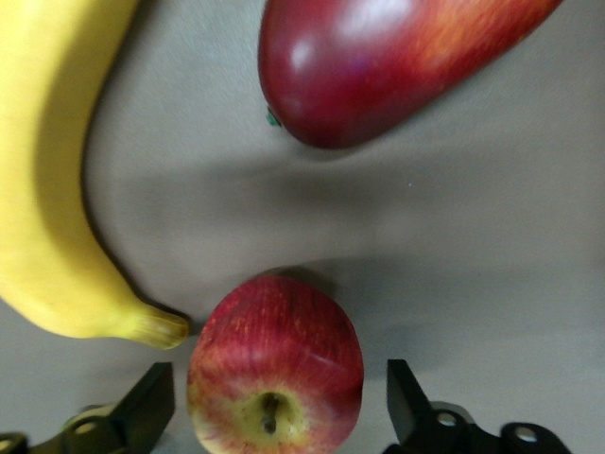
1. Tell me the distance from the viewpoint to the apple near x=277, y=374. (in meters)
0.123
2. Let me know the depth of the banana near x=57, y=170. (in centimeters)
14.1
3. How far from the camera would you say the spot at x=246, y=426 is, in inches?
5.1
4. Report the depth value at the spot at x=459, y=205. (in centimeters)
16.7
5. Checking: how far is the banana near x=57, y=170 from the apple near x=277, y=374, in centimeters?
11.4
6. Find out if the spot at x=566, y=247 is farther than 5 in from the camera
Yes.
